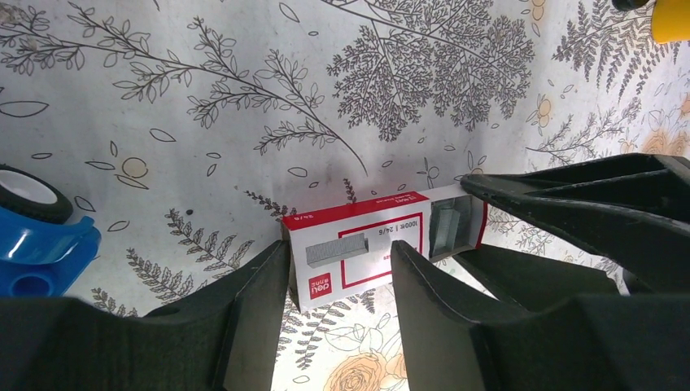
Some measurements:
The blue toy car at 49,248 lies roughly 9.6 centimetres from the fingertips.
